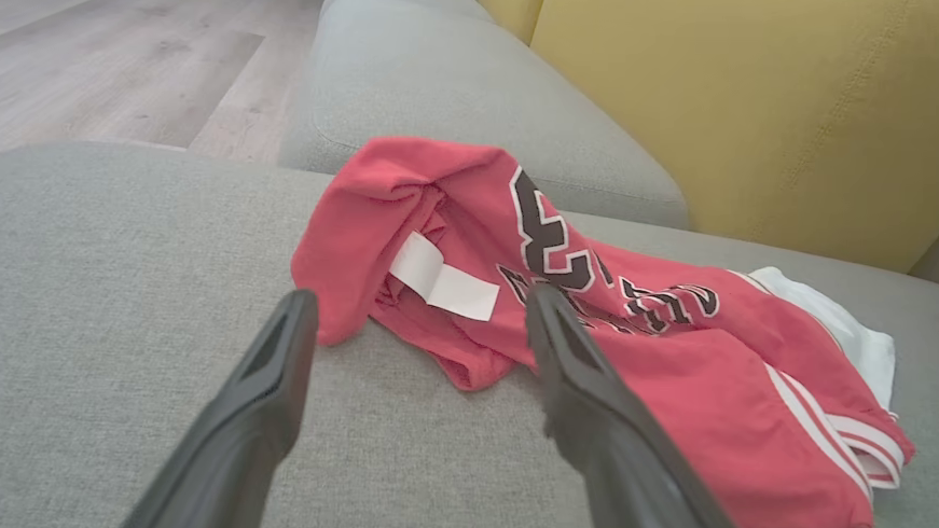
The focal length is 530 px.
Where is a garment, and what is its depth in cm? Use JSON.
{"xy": [742, 376], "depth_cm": 24.0}
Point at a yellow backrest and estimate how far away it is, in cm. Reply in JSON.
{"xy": [818, 77], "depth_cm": 61.5}
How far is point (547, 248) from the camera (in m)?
0.292
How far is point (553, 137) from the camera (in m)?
0.727
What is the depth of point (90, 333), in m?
0.252
